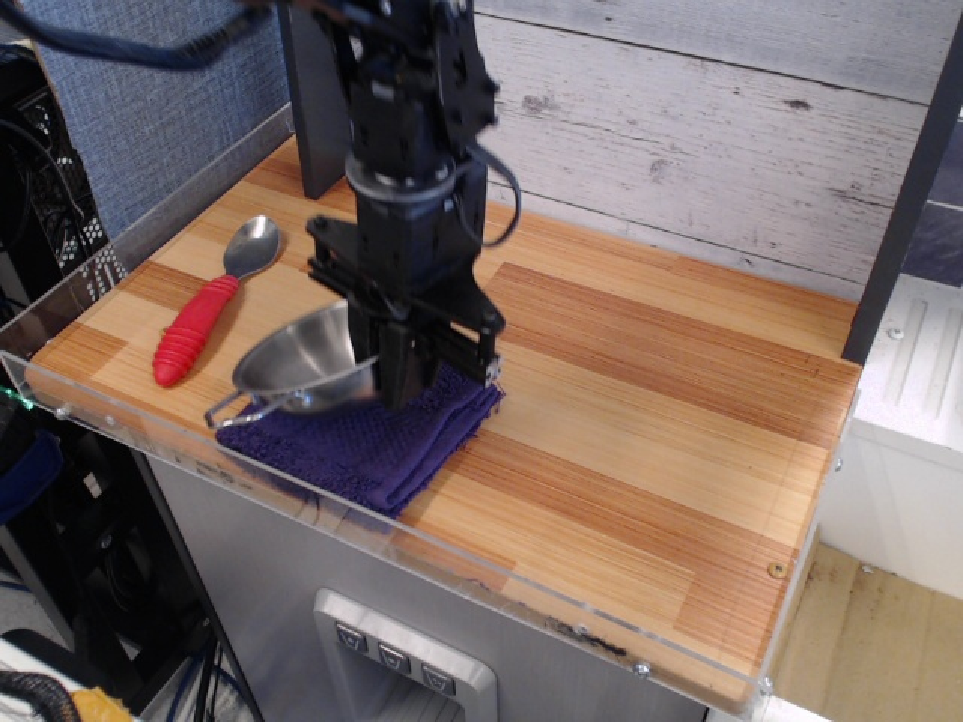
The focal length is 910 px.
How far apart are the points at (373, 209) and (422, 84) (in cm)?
5.1
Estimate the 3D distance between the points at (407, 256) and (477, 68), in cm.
7.2
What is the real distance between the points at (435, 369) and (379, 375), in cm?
2.5
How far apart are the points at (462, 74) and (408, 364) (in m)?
0.116
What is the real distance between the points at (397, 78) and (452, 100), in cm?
2.2
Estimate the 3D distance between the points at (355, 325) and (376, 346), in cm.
1.6
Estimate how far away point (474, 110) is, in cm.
31.9
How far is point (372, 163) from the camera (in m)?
0.323
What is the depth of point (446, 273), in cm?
36.1
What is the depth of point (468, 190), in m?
0.348
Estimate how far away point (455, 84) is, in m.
0.299
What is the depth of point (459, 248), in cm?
36.3
